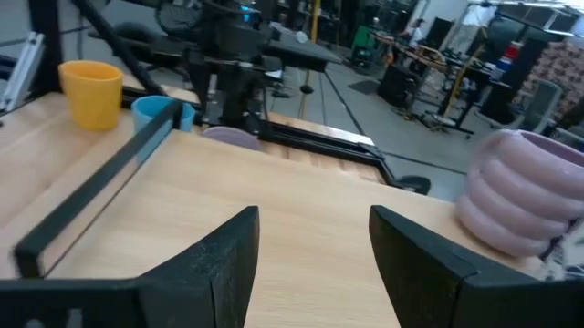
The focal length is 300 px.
The camera's distance to the point at (110, 123) comes out to 54.0cm.
The camera's distance to the point at (385, 110) comes out to 416.3cm.
The camera's distance to the point at (38, 88) comes out to 57.0cm.
The camera's distance to the point at (116, 84) comes out to 50.7cm.
